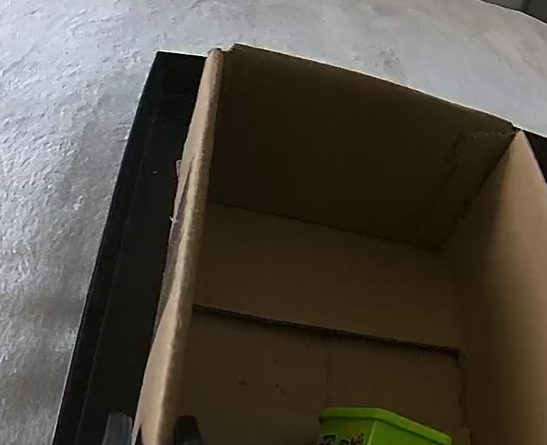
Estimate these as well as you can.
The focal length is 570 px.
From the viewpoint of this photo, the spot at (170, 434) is 0.12 meters away.
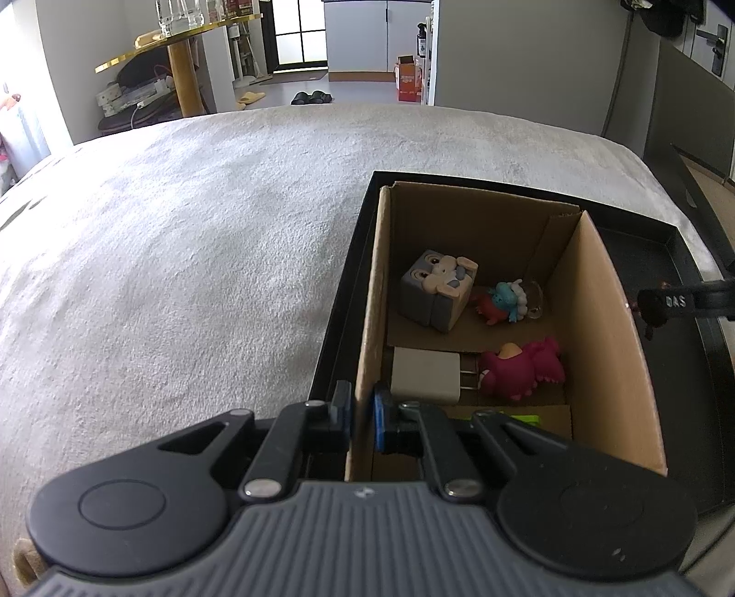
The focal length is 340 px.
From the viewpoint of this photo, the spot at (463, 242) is 0.23 meters away.
